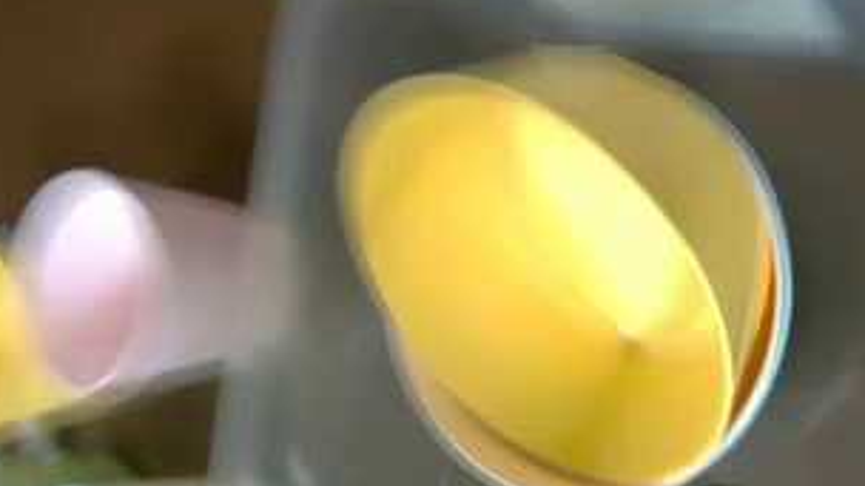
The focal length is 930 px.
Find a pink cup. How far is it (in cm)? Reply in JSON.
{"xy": [157, 271], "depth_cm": 31.0}
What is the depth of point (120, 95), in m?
0.459
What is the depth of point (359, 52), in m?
0.259
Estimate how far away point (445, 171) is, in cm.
25.9
